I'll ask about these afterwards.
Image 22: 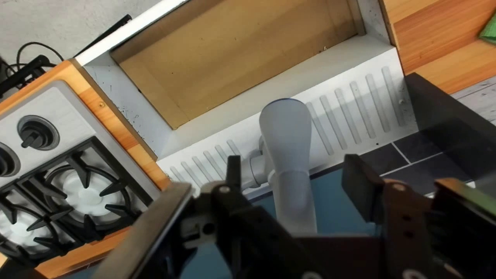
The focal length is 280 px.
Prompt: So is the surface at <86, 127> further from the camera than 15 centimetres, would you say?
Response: yes

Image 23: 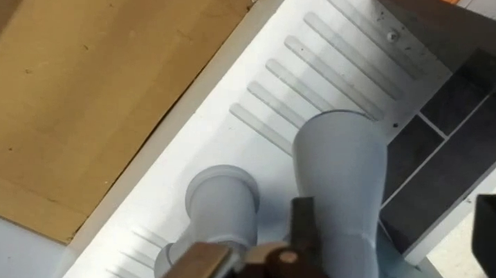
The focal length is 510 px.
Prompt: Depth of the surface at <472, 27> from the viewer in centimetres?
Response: 18.7

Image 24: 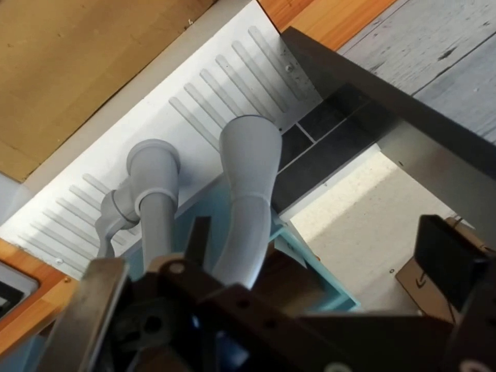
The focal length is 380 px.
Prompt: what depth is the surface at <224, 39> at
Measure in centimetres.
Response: 31.6

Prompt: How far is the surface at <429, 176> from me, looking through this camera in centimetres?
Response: 21.8

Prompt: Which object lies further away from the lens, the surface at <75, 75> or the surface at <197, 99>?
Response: surface at <75, 75>

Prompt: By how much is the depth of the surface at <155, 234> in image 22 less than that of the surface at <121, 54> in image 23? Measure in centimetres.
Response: 31.4

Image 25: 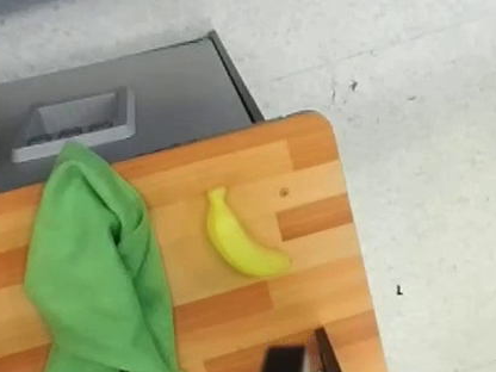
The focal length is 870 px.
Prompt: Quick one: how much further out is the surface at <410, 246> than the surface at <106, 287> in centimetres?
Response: 67.3

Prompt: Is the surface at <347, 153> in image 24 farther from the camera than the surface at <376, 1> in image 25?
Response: no

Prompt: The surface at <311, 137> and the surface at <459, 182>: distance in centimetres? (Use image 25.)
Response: 68.7

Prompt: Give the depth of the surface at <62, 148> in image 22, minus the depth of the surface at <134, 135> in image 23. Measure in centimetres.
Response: -7.1

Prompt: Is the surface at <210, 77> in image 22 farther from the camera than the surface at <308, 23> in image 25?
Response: no

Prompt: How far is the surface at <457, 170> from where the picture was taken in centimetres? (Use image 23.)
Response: 25.9

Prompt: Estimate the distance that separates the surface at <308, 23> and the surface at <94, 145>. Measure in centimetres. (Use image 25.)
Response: 52.7

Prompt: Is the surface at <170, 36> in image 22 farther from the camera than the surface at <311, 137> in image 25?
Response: no

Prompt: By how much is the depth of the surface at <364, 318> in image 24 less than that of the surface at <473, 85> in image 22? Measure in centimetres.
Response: 22.4

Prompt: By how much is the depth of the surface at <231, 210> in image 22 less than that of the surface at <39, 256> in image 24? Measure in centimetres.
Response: 29.3

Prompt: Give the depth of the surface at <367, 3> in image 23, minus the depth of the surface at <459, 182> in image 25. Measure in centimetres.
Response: -105.1

